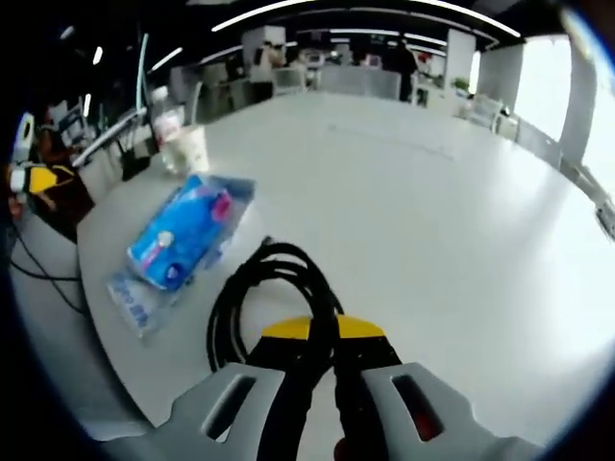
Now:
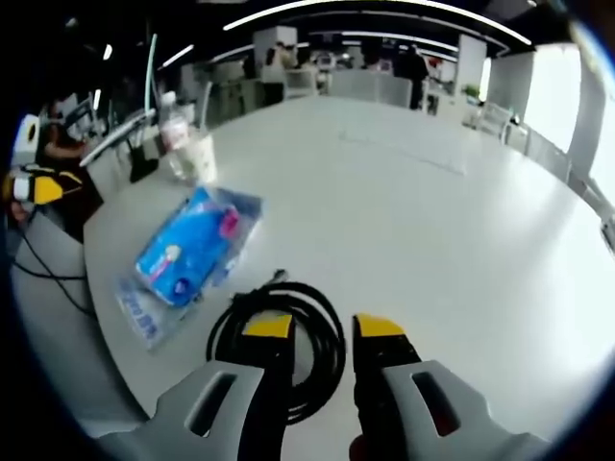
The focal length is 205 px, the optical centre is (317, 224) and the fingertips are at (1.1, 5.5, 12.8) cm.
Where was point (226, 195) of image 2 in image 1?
[218, 181]
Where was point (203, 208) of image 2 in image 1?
[195, 194]
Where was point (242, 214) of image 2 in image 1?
[234, 198]
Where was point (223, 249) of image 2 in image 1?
[215, 232]
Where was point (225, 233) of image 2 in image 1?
[217, 217]
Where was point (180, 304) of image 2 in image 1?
[172, 289]
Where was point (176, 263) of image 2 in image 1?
[168, 249]
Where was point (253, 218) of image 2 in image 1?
[245, 201]
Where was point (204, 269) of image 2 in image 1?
[196, 253]
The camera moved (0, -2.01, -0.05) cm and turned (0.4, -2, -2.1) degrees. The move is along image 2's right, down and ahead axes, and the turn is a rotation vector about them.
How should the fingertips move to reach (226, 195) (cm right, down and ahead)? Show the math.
Same point in image 1: (218, 181)
Lens distortion: too large to triangulate
Estimated depth ≈ 22.5 cm
Right of the camera ≈ -10.9 cm
Down from the camera ≈ -3.5 cm
Offset = (right, down, depth) - fingertips = (-10.9, -3.5, 22.5) - (1.1, 5.5, 12.8) = (-12.0, -9.0, 9.7) cm
Is that point where the fingertips would close? no
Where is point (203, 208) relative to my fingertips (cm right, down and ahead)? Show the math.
Same point in image 1: (195, 194)
Lens distortion: too large to triangulate
Estimated depth ≈ 21.6 cm
Right of the camera ≈ -13.6 cm
Down from the camera ≈ -1.9 cm
Offset = (right, down, depth) - fingertips = (-13.6, -1.9, 21.6) - (1.1, 5.5, 12.8) = (-14.7, -7.4, 8.8) cm
Is that point where the fingertips would close? no
